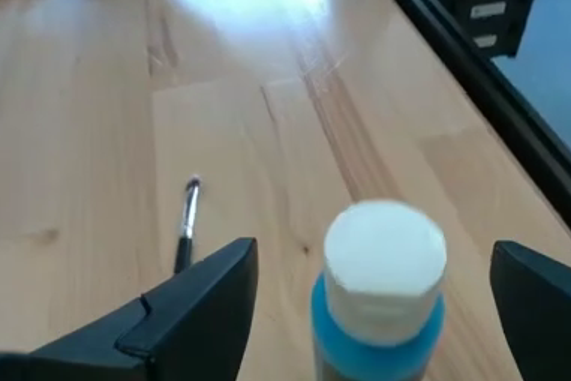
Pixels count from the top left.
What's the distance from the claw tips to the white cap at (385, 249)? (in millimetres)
Around 7 millimetres to the white cap at (385, 249).
